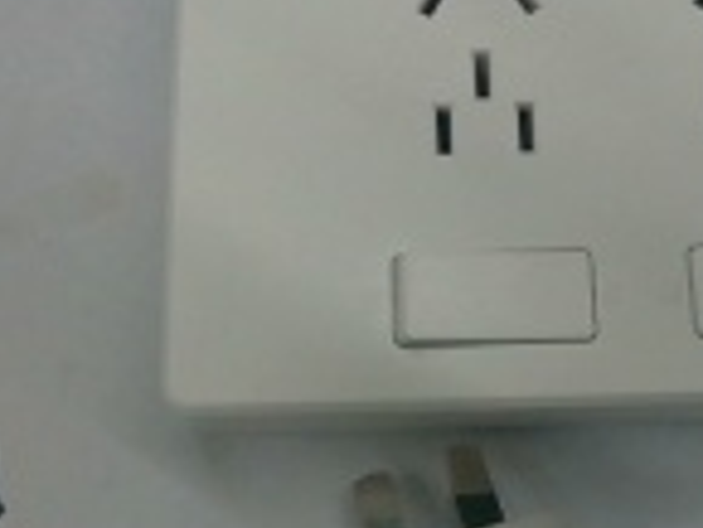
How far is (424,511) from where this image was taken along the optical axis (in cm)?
17.0

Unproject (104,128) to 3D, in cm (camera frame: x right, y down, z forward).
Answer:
(-4.5, -2.5, 19.4)

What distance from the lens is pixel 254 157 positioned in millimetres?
164

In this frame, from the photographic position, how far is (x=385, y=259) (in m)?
0.16

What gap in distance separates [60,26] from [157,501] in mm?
90

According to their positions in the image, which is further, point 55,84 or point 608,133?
point 55,84

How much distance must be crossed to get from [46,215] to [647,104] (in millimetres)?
106

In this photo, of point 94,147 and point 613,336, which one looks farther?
point 94,147

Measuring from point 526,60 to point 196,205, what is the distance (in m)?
0.06

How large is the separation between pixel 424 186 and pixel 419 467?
4.6 cm

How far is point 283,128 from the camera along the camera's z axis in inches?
6.51

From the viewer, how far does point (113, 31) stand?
199 millimetres

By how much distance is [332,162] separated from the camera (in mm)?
163

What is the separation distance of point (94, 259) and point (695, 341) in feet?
0.34

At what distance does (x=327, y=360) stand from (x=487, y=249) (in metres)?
0.03

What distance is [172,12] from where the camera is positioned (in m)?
0.20

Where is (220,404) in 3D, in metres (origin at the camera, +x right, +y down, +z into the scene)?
(-0.019, 0.020, 0.156)

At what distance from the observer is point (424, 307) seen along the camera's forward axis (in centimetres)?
15.6

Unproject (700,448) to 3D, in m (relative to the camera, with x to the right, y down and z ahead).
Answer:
(0.058, 0.030, 0.173)

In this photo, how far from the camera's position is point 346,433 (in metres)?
0.17

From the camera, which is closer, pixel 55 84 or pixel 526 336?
pixel 526 336
